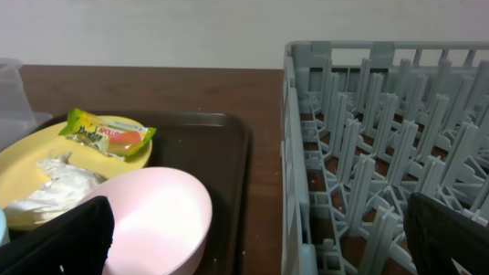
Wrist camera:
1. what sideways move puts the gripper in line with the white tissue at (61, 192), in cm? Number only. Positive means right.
-18.8
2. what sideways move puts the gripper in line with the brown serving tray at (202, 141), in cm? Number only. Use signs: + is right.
-7.0
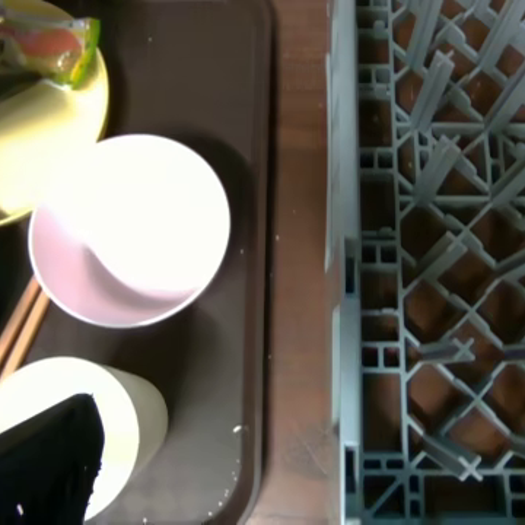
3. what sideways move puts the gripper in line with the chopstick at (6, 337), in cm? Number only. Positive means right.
-20.8
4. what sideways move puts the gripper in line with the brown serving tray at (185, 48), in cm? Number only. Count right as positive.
-10.9
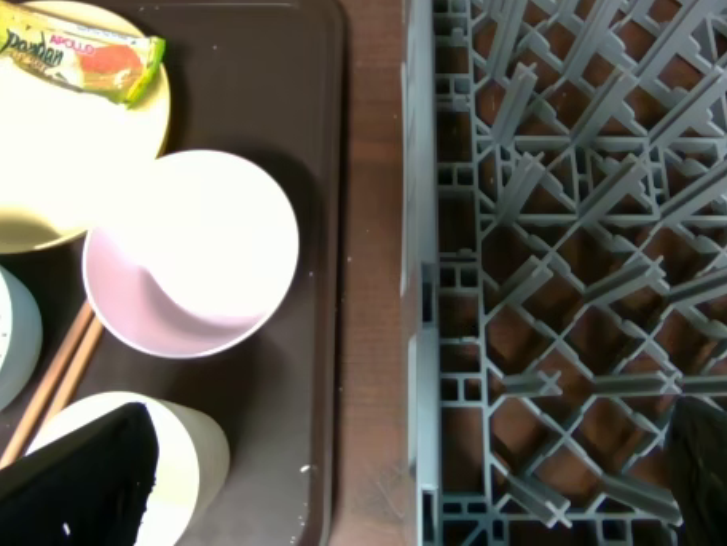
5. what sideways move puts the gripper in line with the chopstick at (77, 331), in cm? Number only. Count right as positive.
-19.9
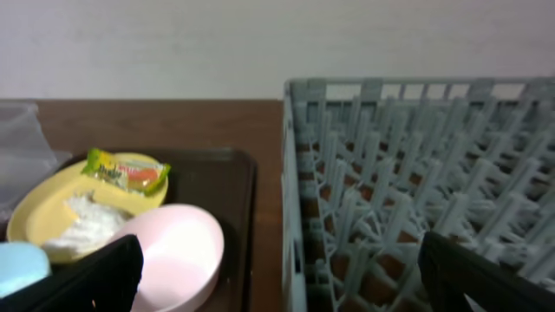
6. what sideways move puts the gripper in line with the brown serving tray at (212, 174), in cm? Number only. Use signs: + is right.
-9.6
